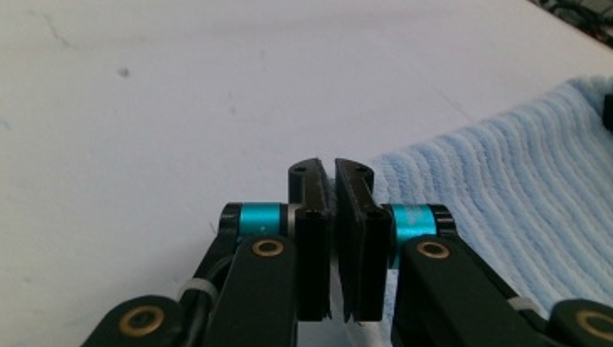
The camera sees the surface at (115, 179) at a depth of 6 inches.
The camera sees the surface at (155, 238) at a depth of 5 inches.
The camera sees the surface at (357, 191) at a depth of 4 inches.
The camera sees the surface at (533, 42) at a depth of 15 inches.
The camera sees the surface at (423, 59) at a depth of 11 inches.
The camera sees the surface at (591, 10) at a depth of 110 inches.
